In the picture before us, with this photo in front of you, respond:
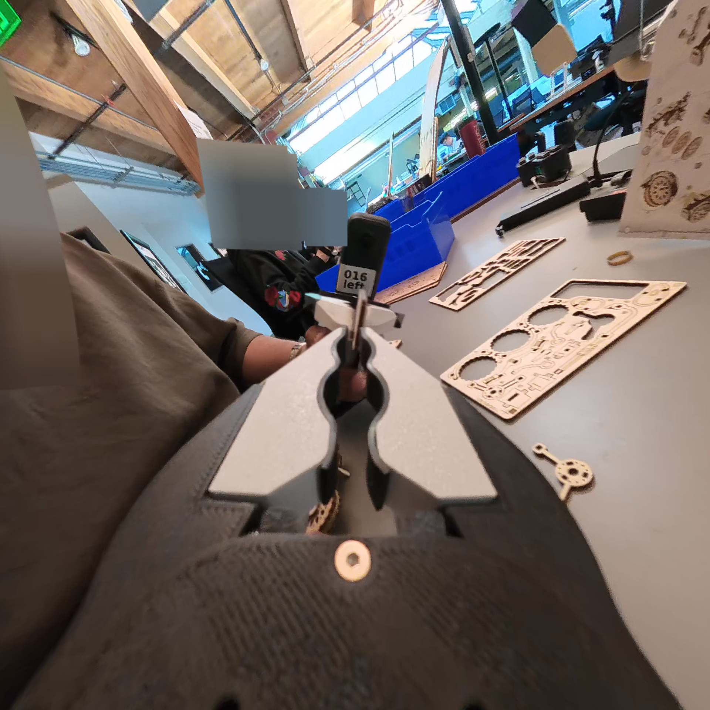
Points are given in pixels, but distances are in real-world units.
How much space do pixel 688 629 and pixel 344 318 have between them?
18.4 centimetres

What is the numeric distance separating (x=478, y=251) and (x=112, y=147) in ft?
17.680

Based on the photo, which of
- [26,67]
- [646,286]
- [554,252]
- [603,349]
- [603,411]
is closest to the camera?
[603,411]

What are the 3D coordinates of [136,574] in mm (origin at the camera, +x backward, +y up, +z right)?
(-51, -38, -38)

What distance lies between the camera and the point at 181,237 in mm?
4602

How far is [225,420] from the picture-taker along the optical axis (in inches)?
3.22

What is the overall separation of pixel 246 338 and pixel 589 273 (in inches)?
17.15

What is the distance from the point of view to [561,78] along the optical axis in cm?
230.1

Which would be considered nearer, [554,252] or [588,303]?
[588,303]

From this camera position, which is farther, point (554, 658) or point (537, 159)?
point (537, 159)

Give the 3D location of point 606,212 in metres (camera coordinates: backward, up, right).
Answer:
(-0.355, 0.170, 0.300)

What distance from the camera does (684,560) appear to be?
11.1 cm

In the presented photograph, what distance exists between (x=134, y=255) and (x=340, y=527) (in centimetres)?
440.7

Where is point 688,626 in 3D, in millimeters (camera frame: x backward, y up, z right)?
(-99, -90, 111)

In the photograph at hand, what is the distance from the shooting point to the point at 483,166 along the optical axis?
839mm

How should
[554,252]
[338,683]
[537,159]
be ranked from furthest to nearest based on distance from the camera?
1. [537,159]
2. [554,252]
3. [338,683]

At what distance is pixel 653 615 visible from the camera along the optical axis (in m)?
0.105

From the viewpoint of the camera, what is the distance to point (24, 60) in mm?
2580

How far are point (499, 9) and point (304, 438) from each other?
7.377 meters

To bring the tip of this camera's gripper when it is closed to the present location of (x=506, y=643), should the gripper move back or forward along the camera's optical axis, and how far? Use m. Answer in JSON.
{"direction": "back", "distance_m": 0.111}

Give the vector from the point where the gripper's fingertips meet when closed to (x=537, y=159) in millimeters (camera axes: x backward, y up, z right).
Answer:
(-491, 407, 394)

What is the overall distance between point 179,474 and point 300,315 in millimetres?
1151

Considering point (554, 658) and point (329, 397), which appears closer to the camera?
point (554, 658)

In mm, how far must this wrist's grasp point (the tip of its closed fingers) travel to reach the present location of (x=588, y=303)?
224

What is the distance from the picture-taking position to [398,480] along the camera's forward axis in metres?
0.068

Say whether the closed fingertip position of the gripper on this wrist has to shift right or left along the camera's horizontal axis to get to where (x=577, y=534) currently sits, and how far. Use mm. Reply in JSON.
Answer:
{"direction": "right", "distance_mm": 43}

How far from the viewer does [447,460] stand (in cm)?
7.1
